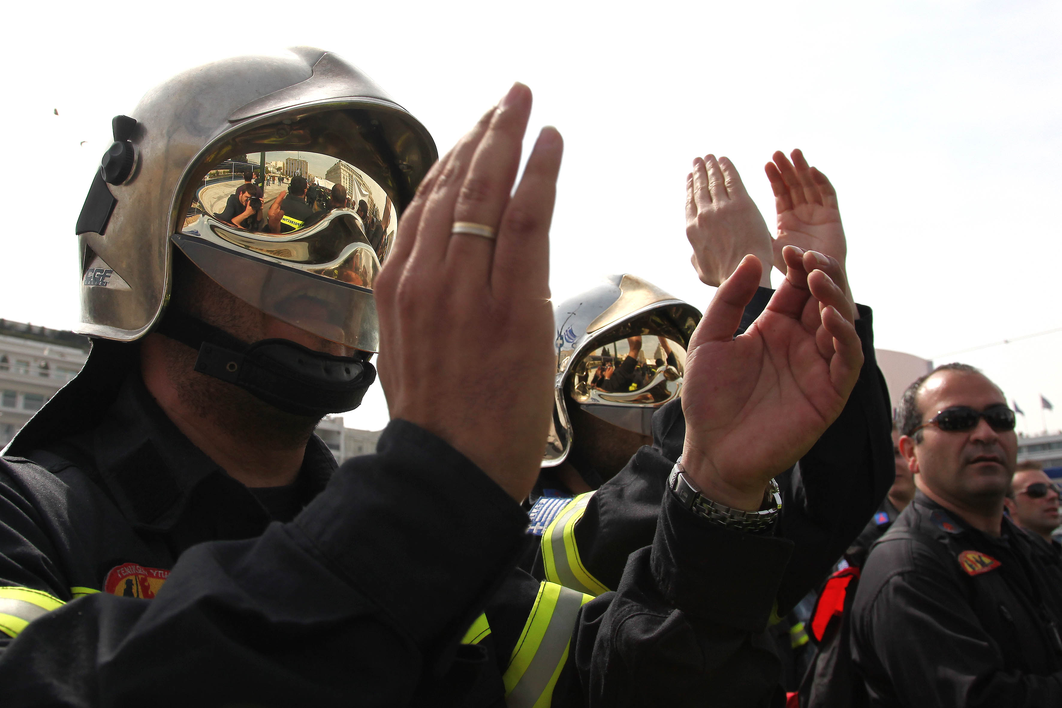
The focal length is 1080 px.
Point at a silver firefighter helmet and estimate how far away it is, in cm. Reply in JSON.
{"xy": [252, 225], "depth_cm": 76.5}
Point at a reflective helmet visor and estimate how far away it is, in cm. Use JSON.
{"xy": [295, 226], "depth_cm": 77.5}
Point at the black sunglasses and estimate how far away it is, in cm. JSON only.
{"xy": [971, 418], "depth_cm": 135.2}
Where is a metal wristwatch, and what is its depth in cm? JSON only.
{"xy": [721, 511], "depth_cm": 67.6}
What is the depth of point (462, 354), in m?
0.483
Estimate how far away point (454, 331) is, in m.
0.483
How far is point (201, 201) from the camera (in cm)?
76.8
